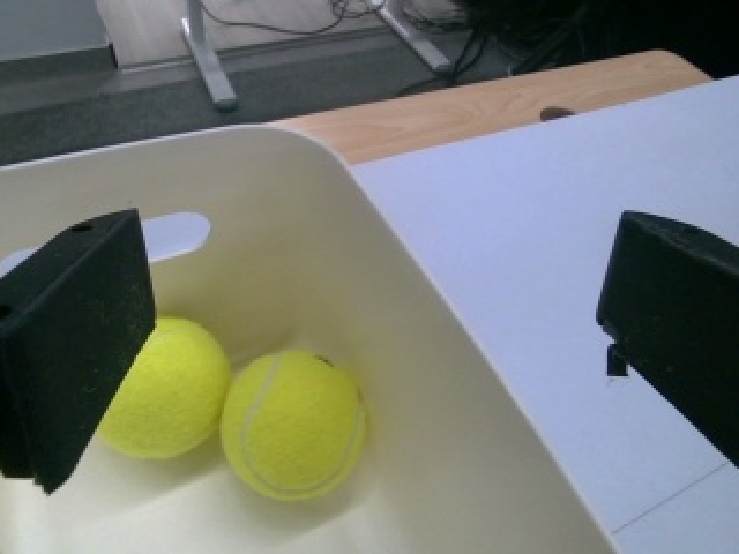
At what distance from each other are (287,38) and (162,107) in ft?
2.00

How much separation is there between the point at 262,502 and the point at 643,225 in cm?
22.0

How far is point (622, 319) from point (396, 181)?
0.32m

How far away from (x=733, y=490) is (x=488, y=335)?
6.02 inches

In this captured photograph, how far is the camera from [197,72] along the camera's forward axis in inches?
64.05

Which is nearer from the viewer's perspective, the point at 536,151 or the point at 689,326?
the point at 689,326

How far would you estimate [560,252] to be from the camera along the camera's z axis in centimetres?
37.8

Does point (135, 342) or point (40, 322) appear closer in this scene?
point (40, 322)

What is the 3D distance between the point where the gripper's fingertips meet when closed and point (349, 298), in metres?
0.11

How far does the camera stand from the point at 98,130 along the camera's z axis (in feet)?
4.55

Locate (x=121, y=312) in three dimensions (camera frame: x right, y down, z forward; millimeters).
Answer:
(-41, 6, 80)

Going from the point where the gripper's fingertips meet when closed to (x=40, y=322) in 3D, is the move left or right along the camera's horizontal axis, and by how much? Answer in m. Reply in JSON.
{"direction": "left", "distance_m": 0.041}

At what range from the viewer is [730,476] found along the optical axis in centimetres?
28.9

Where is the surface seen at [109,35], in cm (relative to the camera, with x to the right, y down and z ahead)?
(-82.1, -76.3, 153.2)

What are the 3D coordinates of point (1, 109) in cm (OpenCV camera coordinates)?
(-106.3, -48.4, 138.0)

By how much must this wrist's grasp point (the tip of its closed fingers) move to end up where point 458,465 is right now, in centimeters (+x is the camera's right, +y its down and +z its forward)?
(3.1, 6.8, 6.3)

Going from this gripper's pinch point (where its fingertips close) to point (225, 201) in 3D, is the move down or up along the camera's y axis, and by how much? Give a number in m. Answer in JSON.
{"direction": "up", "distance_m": 0.028}

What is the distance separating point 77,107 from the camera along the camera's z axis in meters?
1.43

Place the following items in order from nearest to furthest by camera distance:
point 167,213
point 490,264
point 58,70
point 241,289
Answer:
1. point 167,213
2. point 241,289
3. point 490,264
4. point 58,70

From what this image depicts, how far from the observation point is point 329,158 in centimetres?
18.7

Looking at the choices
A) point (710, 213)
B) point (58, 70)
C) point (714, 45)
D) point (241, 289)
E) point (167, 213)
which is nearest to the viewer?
point (167, 213)

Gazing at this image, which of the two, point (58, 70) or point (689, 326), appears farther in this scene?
point (58, 70)

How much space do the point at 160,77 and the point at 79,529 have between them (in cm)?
164.9

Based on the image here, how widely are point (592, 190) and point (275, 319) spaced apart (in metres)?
0.30

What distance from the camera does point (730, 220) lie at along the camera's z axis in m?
0.43

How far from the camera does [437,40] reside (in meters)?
1.97

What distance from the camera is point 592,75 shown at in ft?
1.97
